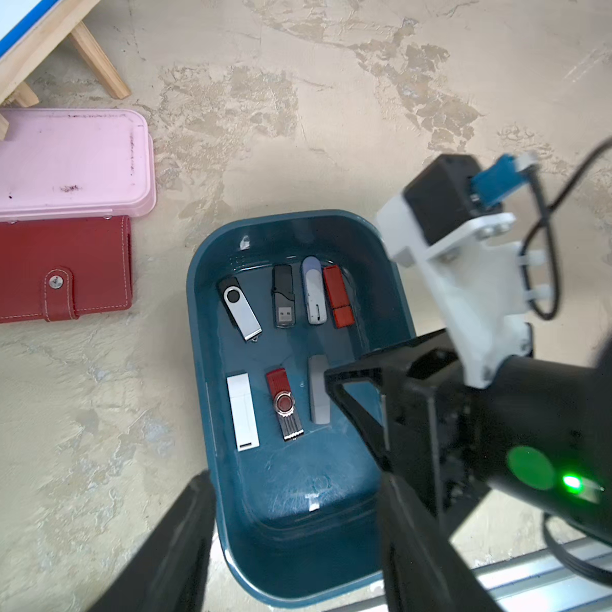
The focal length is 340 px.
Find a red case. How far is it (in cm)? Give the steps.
Pixel: (78, 250)
Edges: (55, 219), (60, 319)
Apparent size = sqrt((60 - 55)^2 + (319 - 219)^2) = 100 px
Actual size: about 7.8 cm
Distance = focal length * actual size / apparent size = 340 * 7.8 / 100 = 26.5 cm
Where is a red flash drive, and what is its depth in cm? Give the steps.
Pixel: (331, 271)
Edges: (330, 266), (346, 326)
Apparent size = sqrt((346 - 330)^2 + (326 - 266)^2) = 62 px
Actual size: about 5.5 cm
Distance = focal length * actual size / apparent size = 340 * 5.5 / 62 = 30.2 cm
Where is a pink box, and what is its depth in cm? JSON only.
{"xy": [71, 165], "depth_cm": 28.3}
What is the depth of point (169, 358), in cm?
29.0
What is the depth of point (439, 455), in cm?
13.8
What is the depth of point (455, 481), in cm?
14.3
